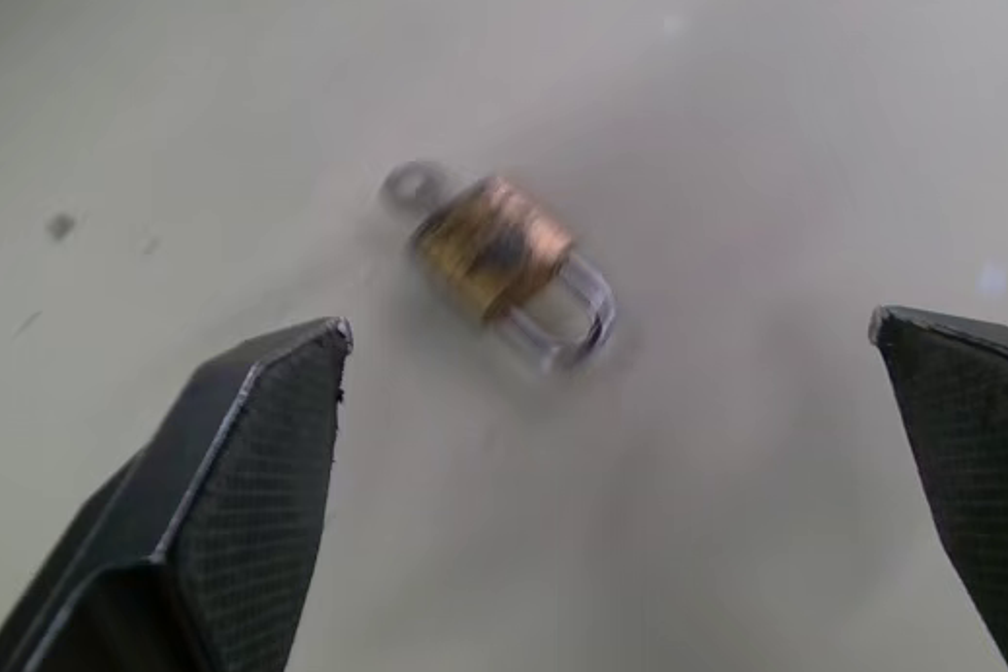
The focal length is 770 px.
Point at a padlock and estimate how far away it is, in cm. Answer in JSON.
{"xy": [486, 239], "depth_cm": 14.8}
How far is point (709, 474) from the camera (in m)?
0.12
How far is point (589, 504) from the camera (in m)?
0.12
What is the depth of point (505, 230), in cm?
15.0
